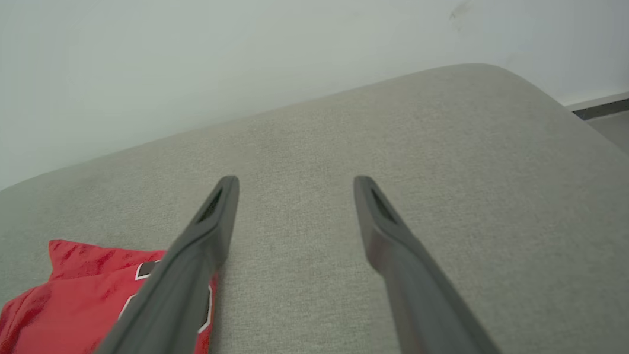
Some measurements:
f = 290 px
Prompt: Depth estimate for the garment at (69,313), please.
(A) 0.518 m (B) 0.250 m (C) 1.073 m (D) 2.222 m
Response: (B) 0.250 m

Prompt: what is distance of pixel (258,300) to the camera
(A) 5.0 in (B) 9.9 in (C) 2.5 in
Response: (B) 9.9 in

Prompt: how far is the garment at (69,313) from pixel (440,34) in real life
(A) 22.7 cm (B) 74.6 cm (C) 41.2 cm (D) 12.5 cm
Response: (B) 74.6 cm

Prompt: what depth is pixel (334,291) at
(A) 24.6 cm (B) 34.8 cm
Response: (A) 24.6 cm

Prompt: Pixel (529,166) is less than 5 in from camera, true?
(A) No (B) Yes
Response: (A) No

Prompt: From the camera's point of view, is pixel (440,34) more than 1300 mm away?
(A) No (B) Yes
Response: (A) No

